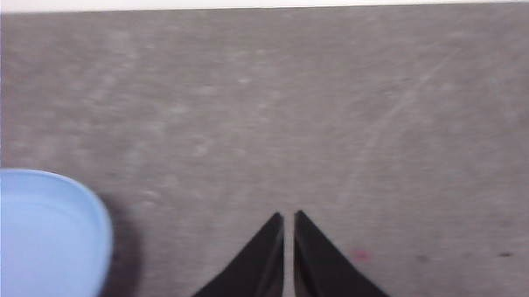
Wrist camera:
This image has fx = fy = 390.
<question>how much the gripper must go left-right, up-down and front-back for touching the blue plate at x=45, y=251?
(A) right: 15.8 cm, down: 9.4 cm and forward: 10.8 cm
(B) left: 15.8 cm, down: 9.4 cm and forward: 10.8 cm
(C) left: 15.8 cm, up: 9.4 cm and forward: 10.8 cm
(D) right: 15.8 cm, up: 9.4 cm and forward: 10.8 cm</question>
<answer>B</answer>
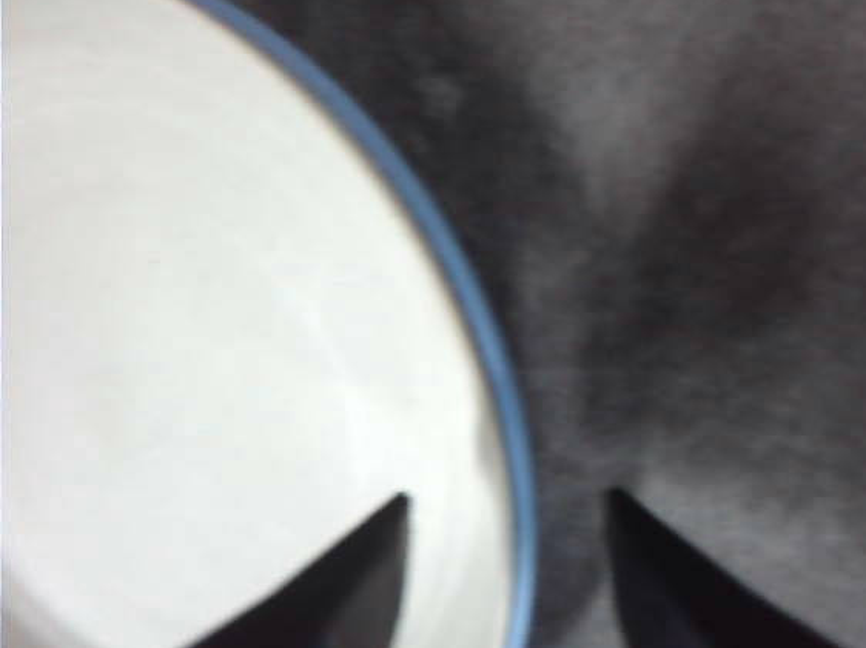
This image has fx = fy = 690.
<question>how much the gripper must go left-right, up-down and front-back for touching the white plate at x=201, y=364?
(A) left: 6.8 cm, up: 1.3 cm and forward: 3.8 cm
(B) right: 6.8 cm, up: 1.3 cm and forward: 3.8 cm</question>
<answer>A</answer>
